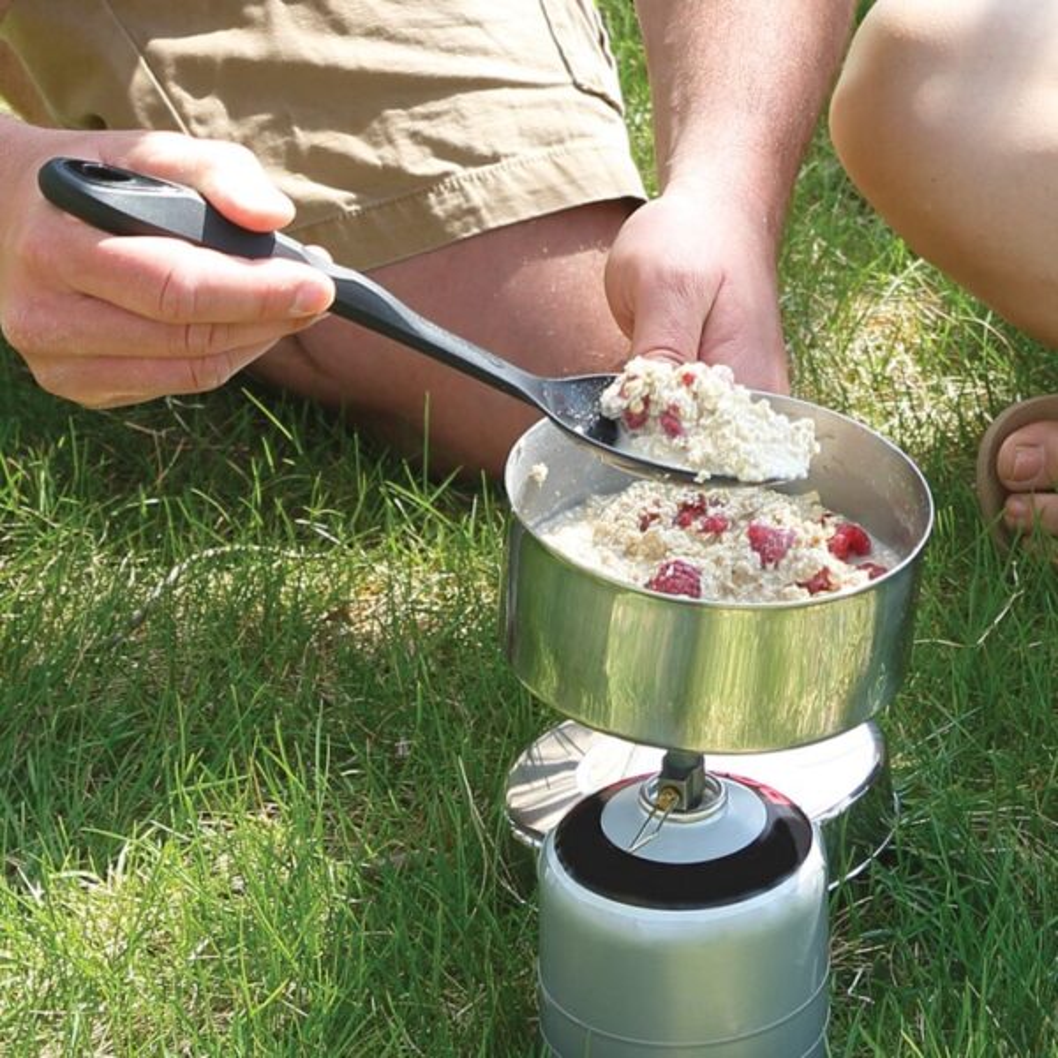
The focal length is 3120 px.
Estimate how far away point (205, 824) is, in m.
1.322
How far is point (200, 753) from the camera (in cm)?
133.9
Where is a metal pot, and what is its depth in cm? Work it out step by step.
Pixel: (711, 642)
Endpoints: (503, 621), (912, 603)
Apparent size = √((912 − 503)² + (621 − 603)²) = 409 px
True size ≈ 14.5 cm
Depth = focal length × true size ÷ apparent size = 3120 × 14.5 ÷ 409 = 110.6 cm
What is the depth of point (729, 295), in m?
1.349
